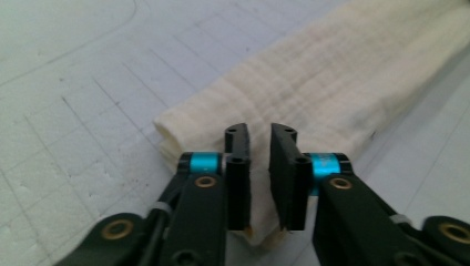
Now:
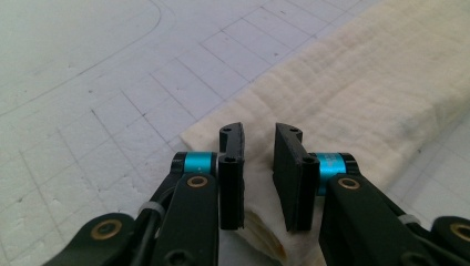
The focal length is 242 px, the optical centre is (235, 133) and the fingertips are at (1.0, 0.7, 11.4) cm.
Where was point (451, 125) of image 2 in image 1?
[400, 116]
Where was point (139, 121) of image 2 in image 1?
[112, 109]
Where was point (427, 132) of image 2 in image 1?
[376, 123]
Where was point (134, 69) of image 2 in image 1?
[108, 59]
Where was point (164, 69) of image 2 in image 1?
[138, 60]
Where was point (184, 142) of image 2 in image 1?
[159, 130]
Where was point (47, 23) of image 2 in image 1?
[14, 9]
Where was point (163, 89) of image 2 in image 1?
[137, 79]
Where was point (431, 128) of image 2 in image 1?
[380, 119]
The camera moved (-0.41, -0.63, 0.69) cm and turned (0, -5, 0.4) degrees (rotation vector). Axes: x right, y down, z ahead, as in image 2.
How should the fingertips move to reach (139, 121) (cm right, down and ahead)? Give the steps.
Match in image 1: (112, 109)
Lens distortion: small
Corrected for the turn = (112, 109) rotated by (0, 5, -0.4) degrees = (137, 111)
Parallax in y = 111 - 121 = -10 px
Pixels from centre = 111 - 133 = -22 px
Depth = (focal length * move down - pixels from centre * move ahead) / parallax = (242 * (-0.63) - (-22) * 0.69) / (-10) = (-152.46 - (-15.18)) / (-10) = -137.28 / (-10) = 13.7 cm
Right of the camera = (x - centre x) * depth / focal length = (139 - 235) * 13.7 / 242 = -5.4 cm
Down from the camera = (y - centre y) * depth / focal length = (121 - 133) * 13.7 / 242 = -0.7 cm
From the fingertips = (right, down, depth) - fingertips = (-5.4, -0.7, 13.7) - (1.0, 0.7, 11.4) = (-6.4, -1.4, 2.3) cm
Between the fingers? no
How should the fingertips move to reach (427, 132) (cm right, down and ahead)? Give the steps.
Match in image 1: (376, 123)
Lens distortion: small
Corrected for the turn = (376, 123) rotated by (0, 5, -0.4) degrees = (406, 121)
Parallax in x = 406 - 427 = -21 px
Pixels from centre = 406 - 235 = 171 px
Depth = (focal length * move right - pixels from centre * move ahead) / parallax = (242 * (-0.41) - 171 * 0.69) / (-21) = (-99.22 - 117.99) / (-21) = -217.21 / (-21) = 10.3 cm
Right of the camera = (x - centre x) * depth / focal length = (427 - 235) * 10.3 / 242 = 8.2 cm
Down from the camera = (y - centre y) * depth / focal length = (132 - 133) * 10.3 / 242 = 0.0 cm
From the fingertips = (right, down, depth) - fingertips = (8.2, 0.0, 10.3) - (1.0, 0.7, 11.4) = (7.2, -0.7, -1.1) cm
Between the fingers? no
